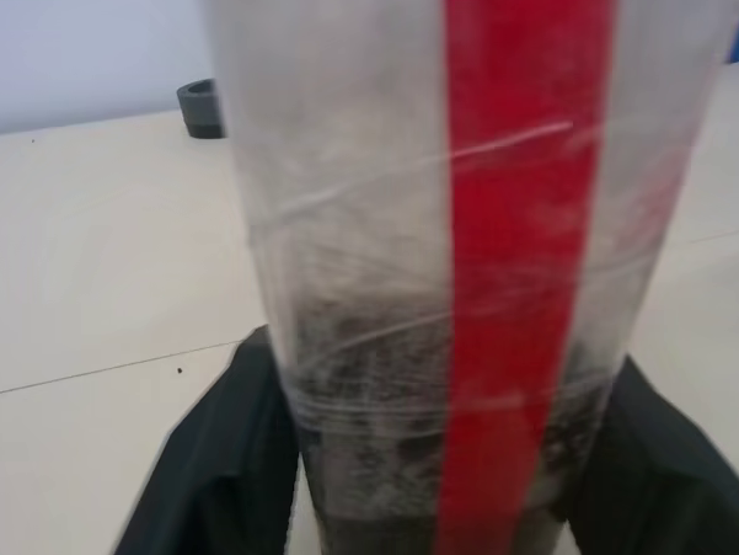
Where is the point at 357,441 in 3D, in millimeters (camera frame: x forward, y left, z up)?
(60, 1, -20)

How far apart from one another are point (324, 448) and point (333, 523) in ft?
0.045

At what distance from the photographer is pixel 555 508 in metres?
0.067

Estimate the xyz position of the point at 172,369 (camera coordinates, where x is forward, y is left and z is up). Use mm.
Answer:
(204, 82, -39)

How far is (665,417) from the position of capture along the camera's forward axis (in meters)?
0.063

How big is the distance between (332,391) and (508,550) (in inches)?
1.39

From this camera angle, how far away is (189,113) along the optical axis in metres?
0.435

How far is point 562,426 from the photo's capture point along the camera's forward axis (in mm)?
61

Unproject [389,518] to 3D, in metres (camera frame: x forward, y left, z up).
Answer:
(0.064, -0.003, -0.032)

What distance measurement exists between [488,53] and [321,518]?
0.214 feet

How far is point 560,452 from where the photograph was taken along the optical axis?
0.203ft

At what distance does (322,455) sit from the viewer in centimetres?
6.4

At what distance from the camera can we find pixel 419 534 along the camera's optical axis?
65 millimetres

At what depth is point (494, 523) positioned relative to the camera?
64mm

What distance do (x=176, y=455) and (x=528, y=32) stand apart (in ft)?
0.208

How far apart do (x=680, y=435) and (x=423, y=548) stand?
0.122 ft

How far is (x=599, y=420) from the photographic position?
0.208 ft
